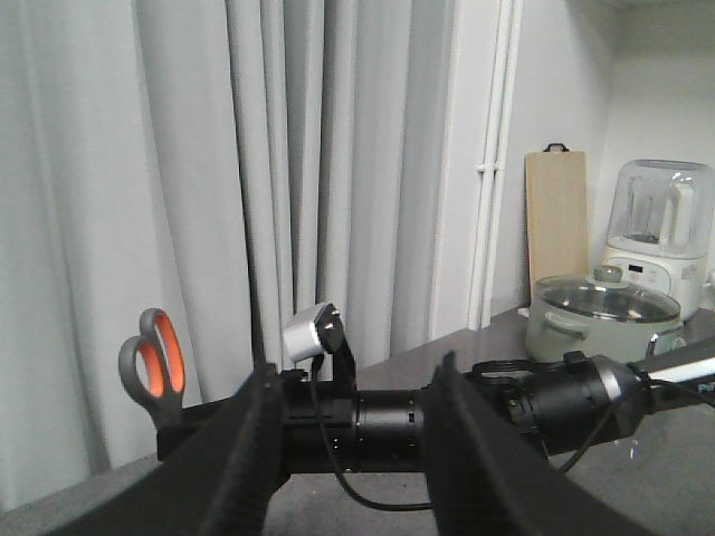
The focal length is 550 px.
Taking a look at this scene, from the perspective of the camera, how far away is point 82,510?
607 millimetres

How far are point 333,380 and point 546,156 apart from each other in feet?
3.375

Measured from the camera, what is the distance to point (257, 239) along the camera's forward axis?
0.761 m

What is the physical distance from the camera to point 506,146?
1105 mm

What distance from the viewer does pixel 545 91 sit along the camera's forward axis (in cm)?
120.8

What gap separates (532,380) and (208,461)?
34.3 centimetres

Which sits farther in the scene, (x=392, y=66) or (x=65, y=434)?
(x=392, y=66)

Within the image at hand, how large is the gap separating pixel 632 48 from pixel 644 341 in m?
0.832

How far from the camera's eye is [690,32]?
1.269m

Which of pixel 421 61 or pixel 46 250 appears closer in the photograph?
pixel 46 250

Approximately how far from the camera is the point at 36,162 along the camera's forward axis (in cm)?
57.0

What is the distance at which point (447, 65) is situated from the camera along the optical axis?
971 millimetres

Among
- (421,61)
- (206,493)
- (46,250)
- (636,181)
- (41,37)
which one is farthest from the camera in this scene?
(636,181)

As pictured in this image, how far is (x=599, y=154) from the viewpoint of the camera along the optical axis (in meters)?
1.442

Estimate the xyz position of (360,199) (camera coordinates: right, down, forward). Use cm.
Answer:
(0.4, -7.7, 91.1)

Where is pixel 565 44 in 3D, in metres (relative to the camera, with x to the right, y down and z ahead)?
(0.455, -0.442, 1.218)

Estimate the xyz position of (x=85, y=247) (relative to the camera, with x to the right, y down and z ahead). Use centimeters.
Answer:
(-29.7, 0.2, 60.5)

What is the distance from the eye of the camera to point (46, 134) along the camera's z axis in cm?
56.8

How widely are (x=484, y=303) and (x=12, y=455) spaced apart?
0.874 m

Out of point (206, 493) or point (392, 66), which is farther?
point (392, 66)

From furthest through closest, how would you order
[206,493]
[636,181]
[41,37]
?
[636,181], [41,37], [206,493]

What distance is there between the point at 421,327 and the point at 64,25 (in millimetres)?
773

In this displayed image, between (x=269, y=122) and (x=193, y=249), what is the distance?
19.7 cm
